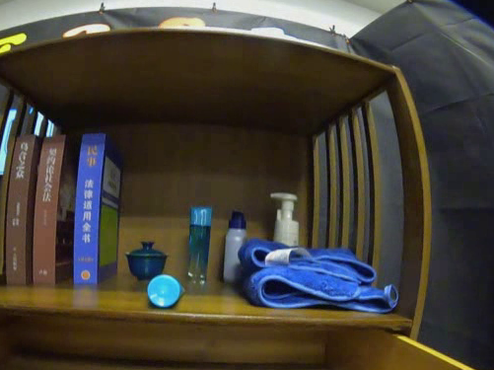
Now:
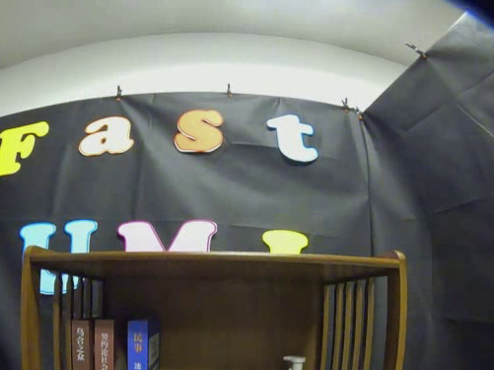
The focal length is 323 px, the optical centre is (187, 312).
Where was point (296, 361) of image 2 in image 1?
[286, 198]
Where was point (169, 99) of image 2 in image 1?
[152, 11]
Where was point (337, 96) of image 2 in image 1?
[325, 23]
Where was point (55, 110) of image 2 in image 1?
[35, 25]
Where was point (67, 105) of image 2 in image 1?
[48, 20]
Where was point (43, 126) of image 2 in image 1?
[21, 37]
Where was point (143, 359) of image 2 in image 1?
[96, 176]
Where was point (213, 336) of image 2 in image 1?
[184, 180]
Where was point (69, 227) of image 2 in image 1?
hidden
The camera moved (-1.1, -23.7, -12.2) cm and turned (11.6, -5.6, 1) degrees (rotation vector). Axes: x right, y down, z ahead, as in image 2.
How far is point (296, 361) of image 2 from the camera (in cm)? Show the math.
Match in image 1: (286, 198)
Lens distortion: too large to triangulate
Estimated depth ≈ 63.8 cm
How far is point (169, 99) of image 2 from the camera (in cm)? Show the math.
Match in image 1: (152, 11)
Lens distortion: too large to triangulate
Estimated depth ≈ 123.1 cm
